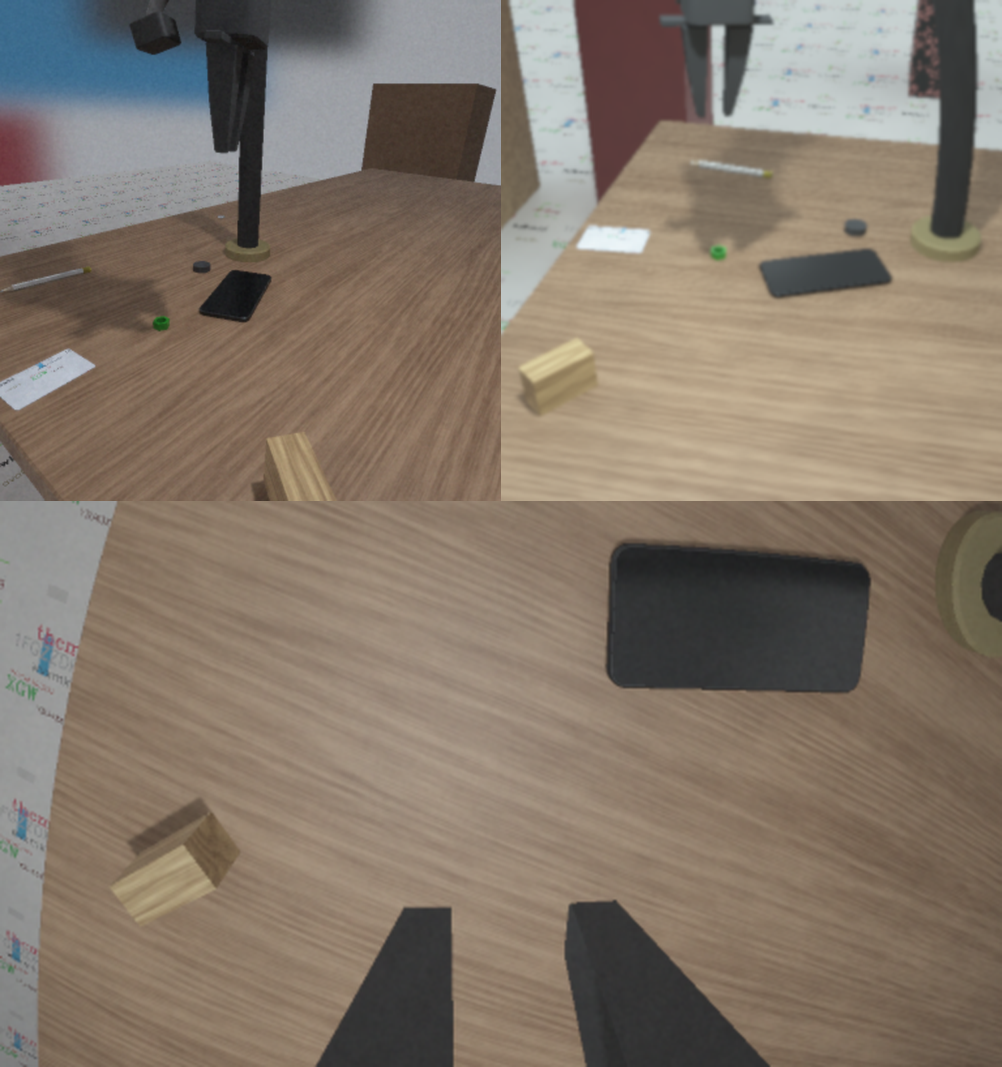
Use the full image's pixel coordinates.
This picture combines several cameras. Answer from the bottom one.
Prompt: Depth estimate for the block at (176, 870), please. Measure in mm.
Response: 320 millimeters

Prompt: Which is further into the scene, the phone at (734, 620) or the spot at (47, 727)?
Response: The spot at (47, 727)

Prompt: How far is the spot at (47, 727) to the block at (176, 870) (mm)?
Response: 987 millimeters

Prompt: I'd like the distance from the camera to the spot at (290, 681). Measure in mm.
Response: 326 millimeters

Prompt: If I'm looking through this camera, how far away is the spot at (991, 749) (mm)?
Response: 361 millimeters

